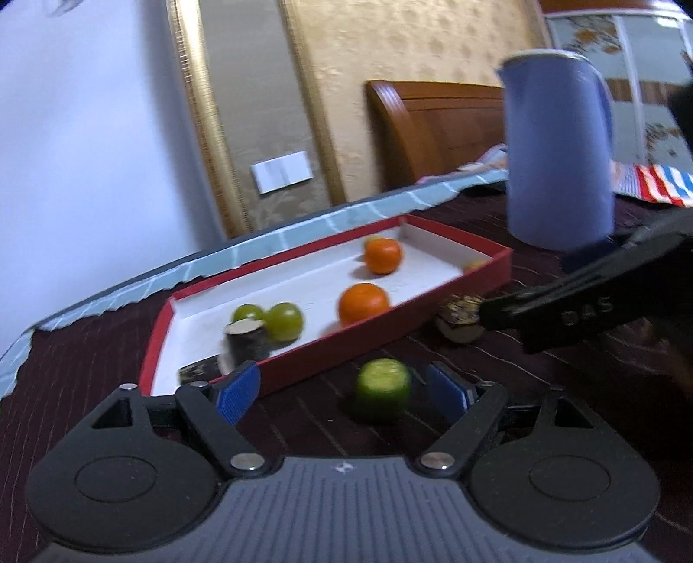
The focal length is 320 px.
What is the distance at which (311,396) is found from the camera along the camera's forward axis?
0.210 meters

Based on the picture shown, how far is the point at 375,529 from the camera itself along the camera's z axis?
42 millimetres

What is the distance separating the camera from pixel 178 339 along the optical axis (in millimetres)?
307

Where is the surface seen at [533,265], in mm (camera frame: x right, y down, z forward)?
(193, -23, 290)

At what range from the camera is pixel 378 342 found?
237 millimetres

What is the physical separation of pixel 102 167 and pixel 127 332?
0.653 meters

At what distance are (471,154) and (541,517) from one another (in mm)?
1469

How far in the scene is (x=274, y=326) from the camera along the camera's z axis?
260 mm

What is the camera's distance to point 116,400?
0.253ft

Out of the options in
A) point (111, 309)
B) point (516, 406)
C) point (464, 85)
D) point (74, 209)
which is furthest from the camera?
point (464, 85)

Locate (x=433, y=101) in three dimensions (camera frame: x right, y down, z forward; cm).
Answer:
(37.3, -77.6, 115.1)

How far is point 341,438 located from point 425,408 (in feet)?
0.174

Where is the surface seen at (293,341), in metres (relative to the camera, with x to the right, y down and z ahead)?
(-0.044, 0.045, 0.274)

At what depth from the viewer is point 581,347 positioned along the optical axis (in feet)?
0.587

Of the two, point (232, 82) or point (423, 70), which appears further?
point (423, 70)

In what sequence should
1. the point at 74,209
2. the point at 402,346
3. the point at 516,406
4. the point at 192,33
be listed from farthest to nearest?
1. the point at 74,209
2. the point at 192,33
3. the point at 402,346
4. the point at 516,406

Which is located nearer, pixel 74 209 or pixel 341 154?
pixel 74 209

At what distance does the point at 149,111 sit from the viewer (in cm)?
71.2

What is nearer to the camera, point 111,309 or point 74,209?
point 111,309

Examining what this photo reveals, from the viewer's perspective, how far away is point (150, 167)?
2.524ft

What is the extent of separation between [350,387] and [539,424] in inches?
6.00

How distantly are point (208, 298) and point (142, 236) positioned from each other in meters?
0.648

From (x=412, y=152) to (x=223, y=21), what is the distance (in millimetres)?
788
